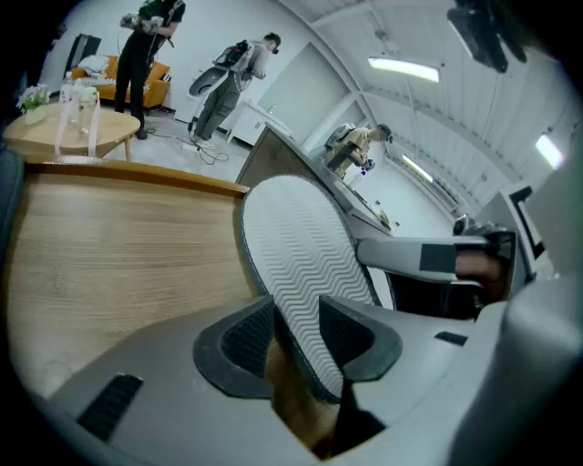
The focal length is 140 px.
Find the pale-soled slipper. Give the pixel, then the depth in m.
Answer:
[297, 246], 0.131 m

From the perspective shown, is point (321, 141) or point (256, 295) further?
point (321, 141)

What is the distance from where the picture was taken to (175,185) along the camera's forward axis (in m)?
0.112

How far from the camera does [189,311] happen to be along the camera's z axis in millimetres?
73

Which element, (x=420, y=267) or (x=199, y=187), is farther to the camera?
(x=199, y=187)

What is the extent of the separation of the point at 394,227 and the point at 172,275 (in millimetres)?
5170

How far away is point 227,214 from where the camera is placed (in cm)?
14.4

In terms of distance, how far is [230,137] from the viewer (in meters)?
1.981

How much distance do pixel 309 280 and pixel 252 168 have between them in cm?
46.5

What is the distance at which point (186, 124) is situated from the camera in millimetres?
1515

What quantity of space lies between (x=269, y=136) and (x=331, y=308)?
49.3 centimetres

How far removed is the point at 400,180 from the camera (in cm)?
379.9

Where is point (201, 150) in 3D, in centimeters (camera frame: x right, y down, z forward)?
(-112.9, -98.4, 134.6)

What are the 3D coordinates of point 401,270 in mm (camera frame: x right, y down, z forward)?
(75, 28, 81)

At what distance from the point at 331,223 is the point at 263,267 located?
0.258 ft

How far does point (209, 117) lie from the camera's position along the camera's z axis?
122.5 centimetres

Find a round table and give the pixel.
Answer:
(69,132)

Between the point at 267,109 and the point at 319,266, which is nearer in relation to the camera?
the point at 319,266

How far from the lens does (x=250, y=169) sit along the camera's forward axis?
474mm
